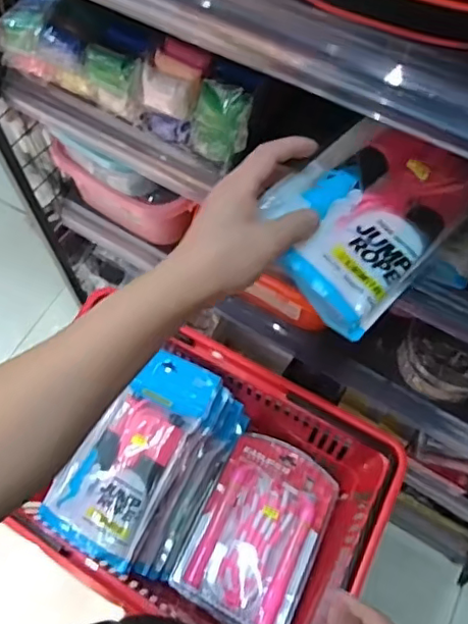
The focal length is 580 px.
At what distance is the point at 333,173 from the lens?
1.591ft

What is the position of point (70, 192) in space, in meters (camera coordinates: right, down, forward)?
(-0.273, -0.201, 0.939)

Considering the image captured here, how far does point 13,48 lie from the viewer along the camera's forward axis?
1.949ft

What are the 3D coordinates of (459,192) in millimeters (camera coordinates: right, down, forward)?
(193, -105, 506)

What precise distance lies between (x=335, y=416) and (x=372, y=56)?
49.1cm

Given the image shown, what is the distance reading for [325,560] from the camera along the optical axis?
855 millimetres

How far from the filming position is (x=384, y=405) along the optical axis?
38.75 inches

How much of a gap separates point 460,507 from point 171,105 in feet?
2.813

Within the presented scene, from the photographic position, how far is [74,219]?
0.975 metres

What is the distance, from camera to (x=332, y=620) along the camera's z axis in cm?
57.5

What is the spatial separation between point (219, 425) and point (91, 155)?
1.364ft

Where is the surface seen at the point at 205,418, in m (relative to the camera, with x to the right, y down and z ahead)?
(-0.040, 0.136, 0.803)

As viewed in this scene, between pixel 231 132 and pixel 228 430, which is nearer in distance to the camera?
pixel 231 132

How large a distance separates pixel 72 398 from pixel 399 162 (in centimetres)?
33.3

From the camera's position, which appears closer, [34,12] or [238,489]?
[34,12]

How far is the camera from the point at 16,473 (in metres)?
0.394

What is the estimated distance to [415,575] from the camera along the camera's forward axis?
1420mm

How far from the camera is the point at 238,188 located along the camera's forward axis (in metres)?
0.435

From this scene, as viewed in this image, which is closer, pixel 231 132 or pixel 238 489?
pixel 231 132

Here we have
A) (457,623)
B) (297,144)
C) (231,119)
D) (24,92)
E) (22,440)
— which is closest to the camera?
(22,440)

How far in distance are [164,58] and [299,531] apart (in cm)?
64.2

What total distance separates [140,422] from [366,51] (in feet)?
1.787

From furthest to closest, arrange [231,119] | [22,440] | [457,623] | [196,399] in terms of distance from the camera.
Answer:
[457,623], [196,399], [231,119], [22,440]
